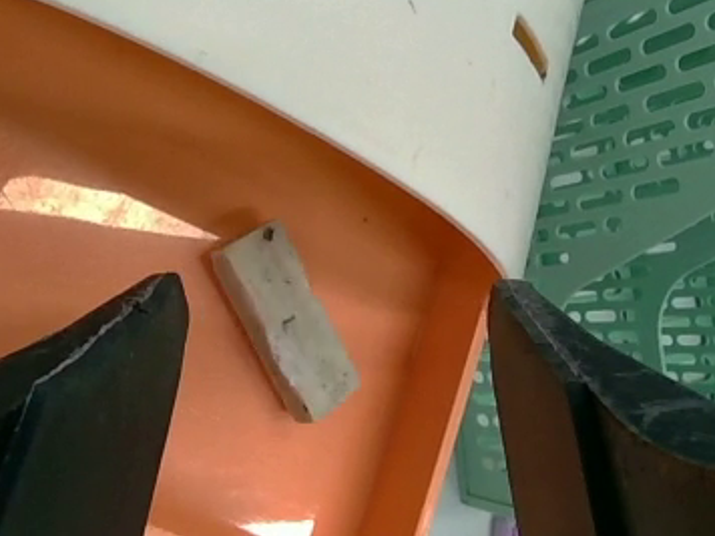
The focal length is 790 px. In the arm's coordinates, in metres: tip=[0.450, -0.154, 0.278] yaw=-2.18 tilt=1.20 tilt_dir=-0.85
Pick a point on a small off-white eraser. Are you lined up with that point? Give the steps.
Small off-white eraser: at (260, 270)
Spot straight below the gripper: (197, 324)
Error right in the image ≈ 0.013 m
Error up in the image ≈ 0.015 m
Image right, in the arm's axes = (cos(yaw), sin(yaw)) = (cos(-2.18), sin(-2.18)) = (-0.572, -0.820)
Image up, in the arm's axes = (-sin(yaw), cos(yaw)) = (0.820, -0.572)
Move = error right × image right + error up × image up = 0.013 × (-0.572, -0.820) + 0.015 × (0.820, -0.572) = (0.005, -0.019) m
Target = tip + move = (0.450, -0.154) + (0.005, -0.019) = (0.455, -0.173) m
Distance to move = √(0.005² + (-0.019)²) = 0.01965 m
Lined up (within 0.02 m)? 0.01965 < 0.02, so yes
